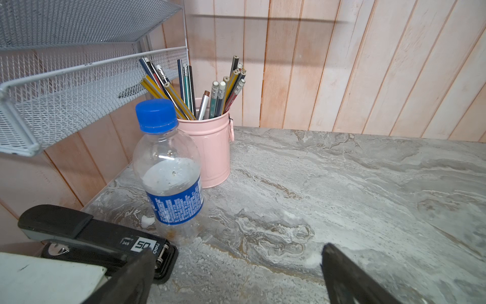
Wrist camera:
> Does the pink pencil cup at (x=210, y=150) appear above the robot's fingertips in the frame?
yes
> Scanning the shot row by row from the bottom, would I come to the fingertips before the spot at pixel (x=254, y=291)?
no
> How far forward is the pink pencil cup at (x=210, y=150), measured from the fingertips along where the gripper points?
0.165 metres
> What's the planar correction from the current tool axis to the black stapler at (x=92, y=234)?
0.147 metres to the left, then 0.055 metres down
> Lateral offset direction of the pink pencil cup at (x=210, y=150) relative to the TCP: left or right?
left
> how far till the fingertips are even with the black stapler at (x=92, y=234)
0.057 metres
